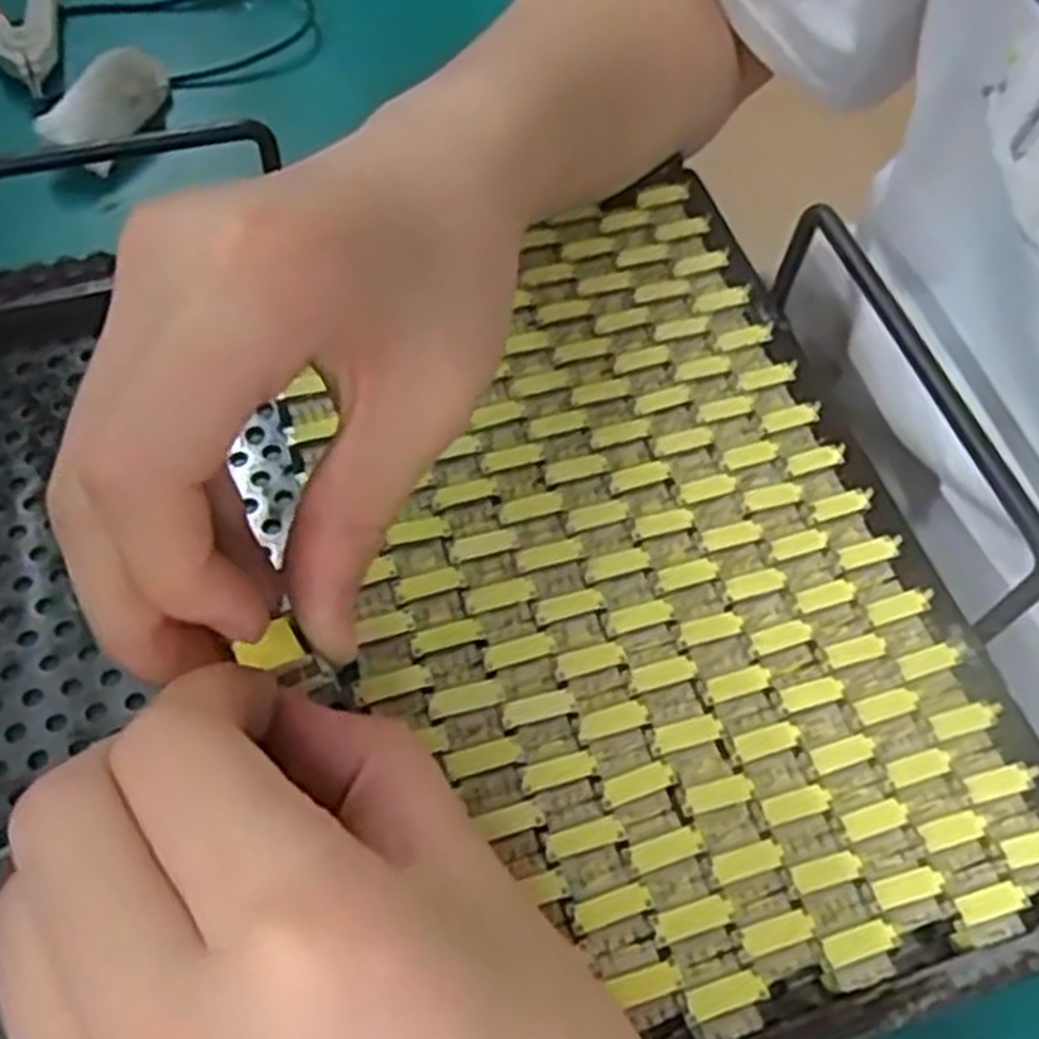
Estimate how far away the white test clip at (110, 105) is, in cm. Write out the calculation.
Opposite edges: (151, 55), (60, 149)
True size ≈ 4.9 cm
Apparent size = √((151 - 60)² + (149 - 55)²) = 131 px
Focal length ≈ 1010 px
Depth = focal length × true size / apparent size = 1010 × 4.9 / 131 = 37.8 cm
